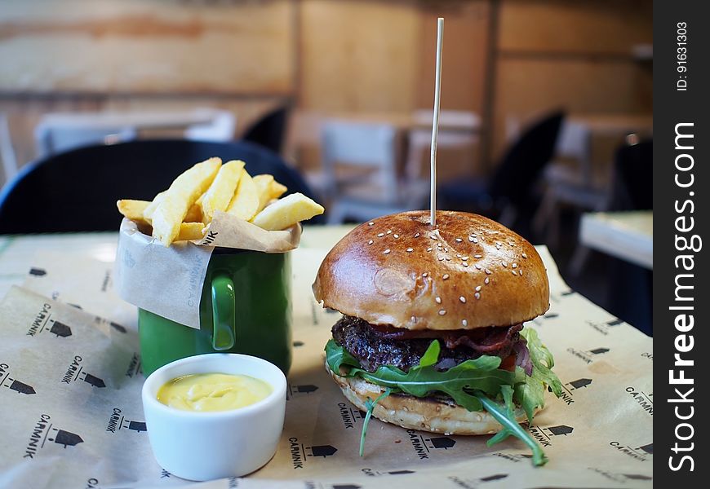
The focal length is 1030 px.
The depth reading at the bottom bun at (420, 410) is 50.0 centimeters.
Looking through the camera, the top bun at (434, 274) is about 49.8 centimeters away.
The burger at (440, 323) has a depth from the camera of 49.2 centimeters.
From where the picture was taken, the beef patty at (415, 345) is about 51.2 centimeters away.
